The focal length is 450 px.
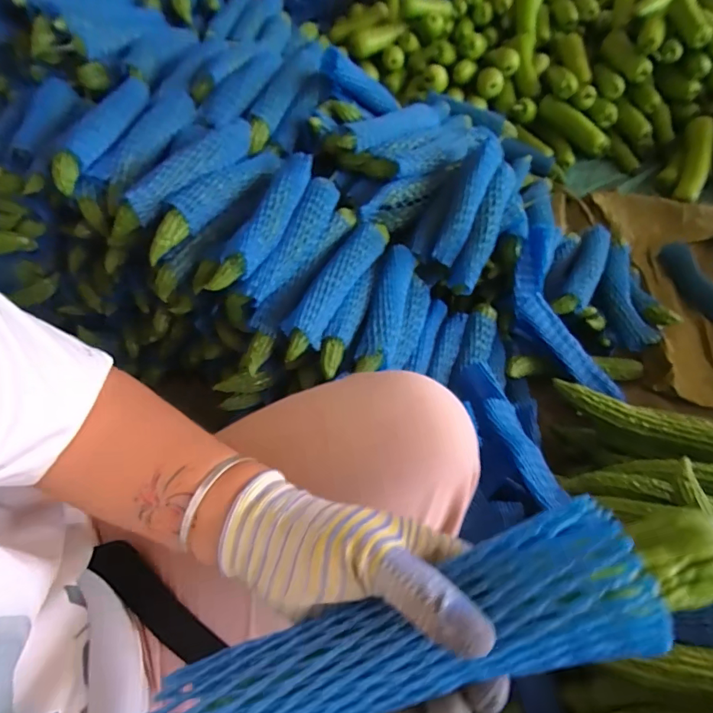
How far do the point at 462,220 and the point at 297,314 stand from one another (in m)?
0.323

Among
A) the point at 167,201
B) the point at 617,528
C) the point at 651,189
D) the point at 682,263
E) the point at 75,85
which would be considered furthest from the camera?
the point at 651,189

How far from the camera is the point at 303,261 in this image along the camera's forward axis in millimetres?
664

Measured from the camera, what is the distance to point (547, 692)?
0.521m

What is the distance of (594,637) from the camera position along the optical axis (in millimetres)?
192

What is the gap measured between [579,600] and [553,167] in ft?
4.109

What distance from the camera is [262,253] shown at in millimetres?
609

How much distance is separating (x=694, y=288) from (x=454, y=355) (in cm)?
60.6

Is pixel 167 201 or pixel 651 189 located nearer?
pixel 167 201

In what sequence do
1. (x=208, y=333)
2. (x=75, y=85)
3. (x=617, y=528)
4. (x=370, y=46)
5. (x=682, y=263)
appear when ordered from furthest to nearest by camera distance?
(x=370, y=46) → (x=682, y=263) → (x=75, y=85) → (x=208, y=333) → (x=617, y=528)

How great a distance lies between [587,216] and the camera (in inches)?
42.65

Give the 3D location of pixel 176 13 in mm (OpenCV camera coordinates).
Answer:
(-356, -677, 890)

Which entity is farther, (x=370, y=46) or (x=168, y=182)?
(x=370, y=46)

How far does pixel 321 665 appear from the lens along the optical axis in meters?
0.212

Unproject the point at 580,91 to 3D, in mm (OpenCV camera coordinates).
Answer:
(603, -711, 1209)

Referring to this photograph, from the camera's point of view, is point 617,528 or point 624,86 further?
point 624,86

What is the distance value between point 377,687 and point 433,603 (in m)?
0.051

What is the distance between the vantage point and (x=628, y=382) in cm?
83.9

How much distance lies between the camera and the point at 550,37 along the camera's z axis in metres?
1.342

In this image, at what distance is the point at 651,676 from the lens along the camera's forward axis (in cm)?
42.1

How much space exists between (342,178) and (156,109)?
1.006 feet

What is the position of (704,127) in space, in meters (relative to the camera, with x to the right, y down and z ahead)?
(0.883, -0.580, 1.143)

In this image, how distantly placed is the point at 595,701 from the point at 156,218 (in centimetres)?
78.1
